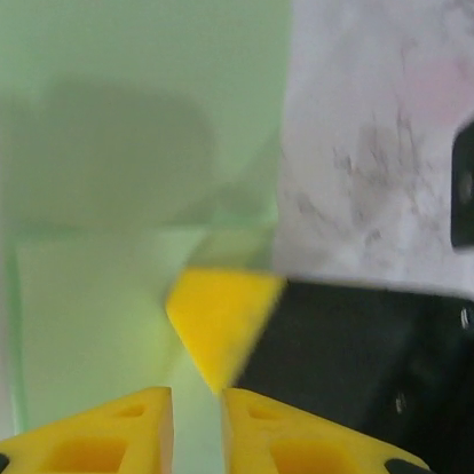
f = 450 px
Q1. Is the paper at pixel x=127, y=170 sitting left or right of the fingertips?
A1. From what I can see, left.

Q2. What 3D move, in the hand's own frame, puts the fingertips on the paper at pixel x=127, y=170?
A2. You'd move 2.0 centimeters to the left, 3.6 centimeters up and 5.2 centimeters forward.

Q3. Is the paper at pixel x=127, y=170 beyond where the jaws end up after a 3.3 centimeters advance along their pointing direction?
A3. Yes.

